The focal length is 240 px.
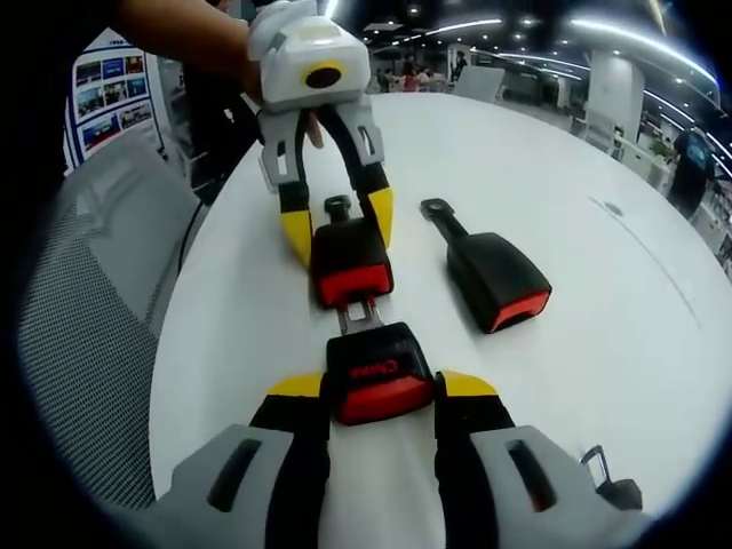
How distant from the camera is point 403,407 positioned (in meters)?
0.099

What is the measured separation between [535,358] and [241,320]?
0.655 ft

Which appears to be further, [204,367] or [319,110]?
[319,110]

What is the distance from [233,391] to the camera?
4.56 inches

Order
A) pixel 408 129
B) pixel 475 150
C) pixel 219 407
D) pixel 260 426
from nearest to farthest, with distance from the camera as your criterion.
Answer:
pixel 260 426, pixel 219 407, pixel 475 150, pixel 408 129

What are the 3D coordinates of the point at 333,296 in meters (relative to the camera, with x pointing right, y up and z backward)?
(-0.025, -0.017, -0.147)

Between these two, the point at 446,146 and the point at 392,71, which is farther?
the point at 392,71

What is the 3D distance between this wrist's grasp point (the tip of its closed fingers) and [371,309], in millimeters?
44

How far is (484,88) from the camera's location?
102.6cm

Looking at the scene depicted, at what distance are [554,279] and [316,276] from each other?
0.601ft

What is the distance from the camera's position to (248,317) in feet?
0.513

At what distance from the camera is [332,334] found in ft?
0.472

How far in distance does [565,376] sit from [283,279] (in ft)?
0.700

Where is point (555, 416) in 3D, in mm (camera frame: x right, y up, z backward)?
(103, -84, -88)

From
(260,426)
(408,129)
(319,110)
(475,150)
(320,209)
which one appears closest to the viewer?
(260,426)

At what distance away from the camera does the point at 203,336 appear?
0.472 ft

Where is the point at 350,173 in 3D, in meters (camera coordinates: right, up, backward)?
(-0.019, 0.079, -0.186)

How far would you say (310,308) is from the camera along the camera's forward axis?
0.159 meters

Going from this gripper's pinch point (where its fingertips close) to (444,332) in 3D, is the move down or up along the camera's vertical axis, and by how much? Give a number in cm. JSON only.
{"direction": "up", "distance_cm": 2.4}

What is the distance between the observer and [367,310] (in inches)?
5.83

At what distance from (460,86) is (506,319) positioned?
1.742 metres

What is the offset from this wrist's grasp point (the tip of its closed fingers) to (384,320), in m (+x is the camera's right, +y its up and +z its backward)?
(0.003, 0.030, -0.023)

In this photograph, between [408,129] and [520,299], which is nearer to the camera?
[520,299]

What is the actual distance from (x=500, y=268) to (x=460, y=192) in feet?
0.507

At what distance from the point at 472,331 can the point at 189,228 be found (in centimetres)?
35.3

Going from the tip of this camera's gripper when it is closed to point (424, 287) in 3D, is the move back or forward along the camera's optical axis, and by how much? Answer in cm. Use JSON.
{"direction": "forward", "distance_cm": 4.0}

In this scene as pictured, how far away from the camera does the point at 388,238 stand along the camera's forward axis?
0.617ft
